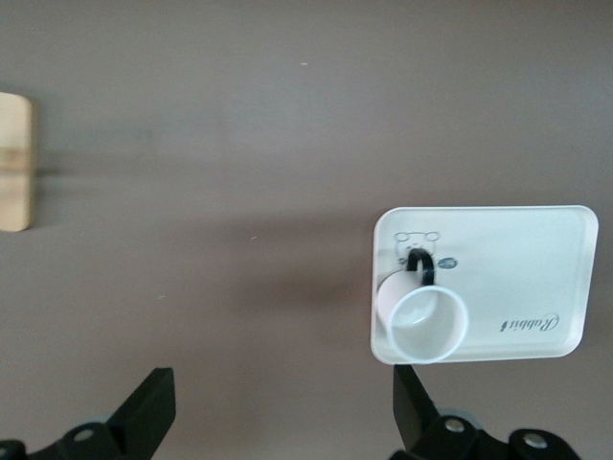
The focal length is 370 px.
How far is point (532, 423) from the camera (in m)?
0.556
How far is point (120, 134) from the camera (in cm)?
43.9
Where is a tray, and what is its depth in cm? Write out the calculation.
Position in the image: (536, 248)
Opposite edges: (483, 207), (484, 360)
Apparent size = √((484 − 483)² + (360 − 207)²) = 153 px
Physical size ≈ 22.0 cm
Depth = focal length × physical size / apparent size = 370 × 22.0 / 153 = 53.2 cm
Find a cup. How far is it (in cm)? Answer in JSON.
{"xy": [425, 323], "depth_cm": 50.5}
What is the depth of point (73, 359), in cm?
48.8
